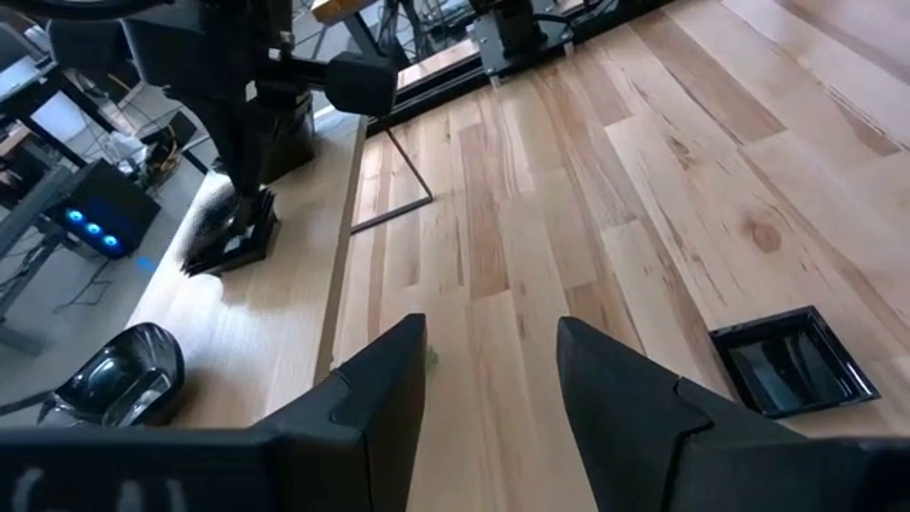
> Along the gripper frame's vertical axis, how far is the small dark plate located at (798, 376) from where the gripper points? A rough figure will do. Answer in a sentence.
The small dark plate located at (798, 376) is 10cm down.
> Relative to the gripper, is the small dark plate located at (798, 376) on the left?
no
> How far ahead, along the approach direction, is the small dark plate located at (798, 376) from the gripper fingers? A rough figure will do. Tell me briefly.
14cm along the approach axis.
